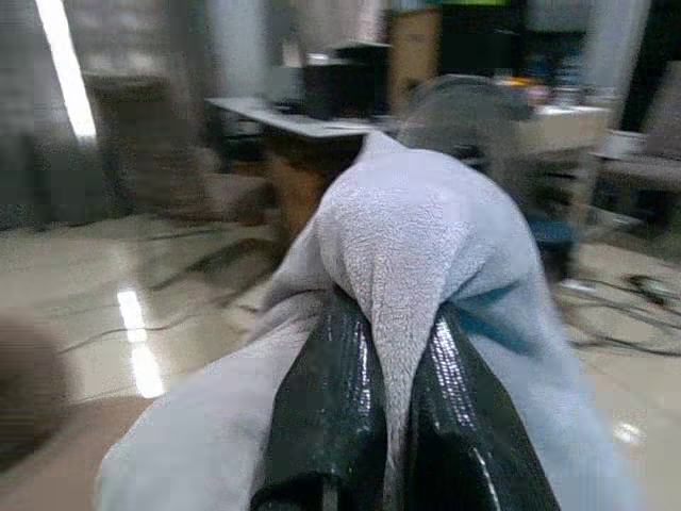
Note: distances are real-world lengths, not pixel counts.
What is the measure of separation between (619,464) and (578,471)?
0.02 m

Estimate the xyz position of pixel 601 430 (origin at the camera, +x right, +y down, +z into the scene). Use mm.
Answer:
(64, 43, 107)

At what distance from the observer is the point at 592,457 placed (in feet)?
0.33

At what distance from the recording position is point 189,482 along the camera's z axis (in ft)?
0.24

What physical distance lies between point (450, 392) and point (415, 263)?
2.3 cm

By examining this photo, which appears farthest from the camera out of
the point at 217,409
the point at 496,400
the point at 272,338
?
the point at 272,338

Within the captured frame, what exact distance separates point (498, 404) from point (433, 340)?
13 mm

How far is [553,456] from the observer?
3.81 inches

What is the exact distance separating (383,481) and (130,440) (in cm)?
5.4

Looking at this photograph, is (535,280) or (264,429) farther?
(535,280)

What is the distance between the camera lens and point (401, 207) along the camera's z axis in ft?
0.27

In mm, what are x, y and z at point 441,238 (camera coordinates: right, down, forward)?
(18, -3, 79)

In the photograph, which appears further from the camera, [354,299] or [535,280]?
[535,280]

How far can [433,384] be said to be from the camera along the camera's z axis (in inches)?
2.42

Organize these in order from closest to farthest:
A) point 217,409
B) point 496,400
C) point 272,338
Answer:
point 496,400 → point 217,409 → point 272,338

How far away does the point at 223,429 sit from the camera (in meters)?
0.08

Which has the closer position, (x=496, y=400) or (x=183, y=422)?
(x=496, y=400)

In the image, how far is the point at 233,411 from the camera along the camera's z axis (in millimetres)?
80

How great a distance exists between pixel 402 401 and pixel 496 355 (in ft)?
0.14

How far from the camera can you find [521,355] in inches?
4.07

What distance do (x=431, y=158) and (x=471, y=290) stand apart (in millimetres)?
45

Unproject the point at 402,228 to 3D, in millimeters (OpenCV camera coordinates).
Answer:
(11, -5, 79)

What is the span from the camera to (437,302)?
7.3 centimetres
